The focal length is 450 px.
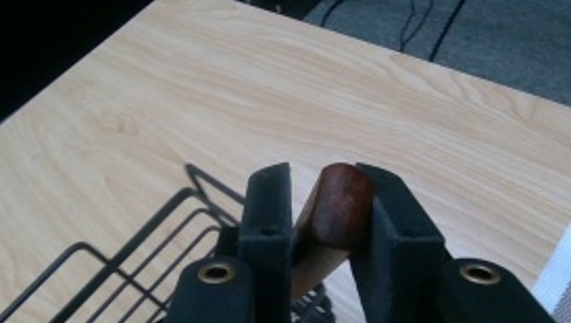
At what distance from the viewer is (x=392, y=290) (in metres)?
0.075

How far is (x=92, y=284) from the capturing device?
181mm

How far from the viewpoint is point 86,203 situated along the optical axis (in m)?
0.386

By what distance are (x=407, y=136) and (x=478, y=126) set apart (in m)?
0.052

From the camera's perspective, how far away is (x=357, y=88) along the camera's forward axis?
0.398 meters

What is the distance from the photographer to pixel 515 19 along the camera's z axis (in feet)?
4.282

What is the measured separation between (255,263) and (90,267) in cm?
31.3

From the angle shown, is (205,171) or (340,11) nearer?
(205,171)

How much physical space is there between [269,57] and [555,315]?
32.2cm

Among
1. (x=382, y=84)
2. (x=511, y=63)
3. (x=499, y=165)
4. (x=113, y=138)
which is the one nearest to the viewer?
(x=499, y=165)

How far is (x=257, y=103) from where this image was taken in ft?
1.363

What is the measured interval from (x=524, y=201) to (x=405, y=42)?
1.132m

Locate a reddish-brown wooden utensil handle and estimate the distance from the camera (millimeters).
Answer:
(340, 207), 88 millimeters

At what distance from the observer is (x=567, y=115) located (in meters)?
0.335

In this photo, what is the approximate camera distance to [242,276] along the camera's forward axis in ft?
0.225

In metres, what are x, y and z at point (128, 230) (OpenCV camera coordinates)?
(-0.126, 0.055, 0.358)

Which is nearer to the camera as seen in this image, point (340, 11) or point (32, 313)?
point (32, 313)

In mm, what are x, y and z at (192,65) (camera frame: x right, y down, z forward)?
(-96, -98, 470)
